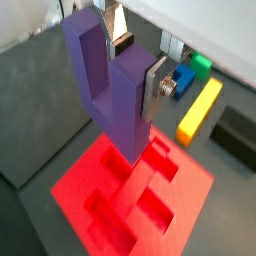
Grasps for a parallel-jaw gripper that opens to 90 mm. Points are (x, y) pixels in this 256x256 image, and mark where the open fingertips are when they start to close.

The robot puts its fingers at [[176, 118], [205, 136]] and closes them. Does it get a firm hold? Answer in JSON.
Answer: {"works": false, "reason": "off_balance"}

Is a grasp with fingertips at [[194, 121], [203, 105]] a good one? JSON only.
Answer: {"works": false, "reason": "too_narrow"}

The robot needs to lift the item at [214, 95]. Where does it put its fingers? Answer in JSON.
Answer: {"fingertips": [[189, 106], [208, 120]]}

